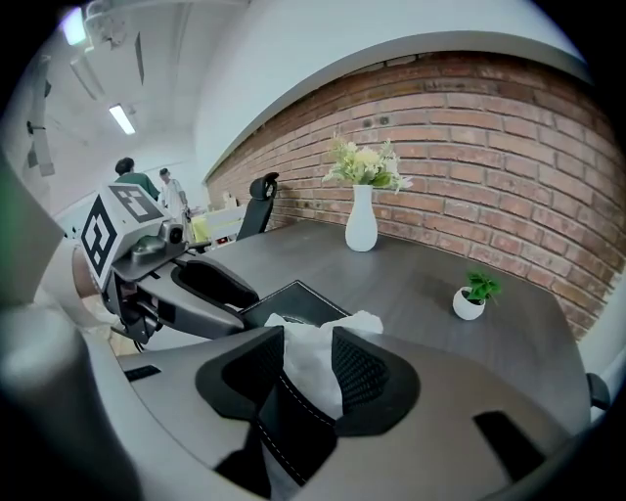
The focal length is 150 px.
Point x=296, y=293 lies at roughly 178 mm from the camera.
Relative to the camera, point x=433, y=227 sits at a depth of 424 mm.
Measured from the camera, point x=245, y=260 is 469 mm away.
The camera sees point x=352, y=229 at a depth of 449 mm.
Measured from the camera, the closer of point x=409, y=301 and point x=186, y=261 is point x=186, y=261.
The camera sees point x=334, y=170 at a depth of 426 mm.
